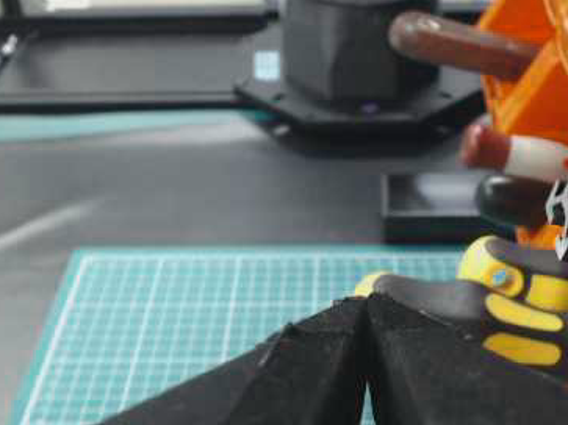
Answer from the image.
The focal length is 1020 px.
Q: What is the distance between the handle located at (443, 302) and the point at (174, 222), measured point to point in inches?
A: 13 in
Q: How far is the handle located at (443, 302) from me, looking through this camera in inches?
A: 12 in
Q: Distance of the point at (258, 10) from the lens in inches?
A: 33 in
Q: Tell me: the point at (16, 89) or the point at (229, 338), which is nearer the camera?
A: the point at (229, 338)
Q: Now determine: the point at (174, 222) or the point at (186, 349), which is farther from the camera?
A: the point at (174, 222)
Q: From this vantage point, how far off is the point at (252, 255) in inches?
A: 23 in
Q: I want to know how far the point at (155, 124) is from the camera. (in inches)
A: 28 in
Q: The point at (186, 349) and the point at (252, 255): distance in inches?
A: 3 in
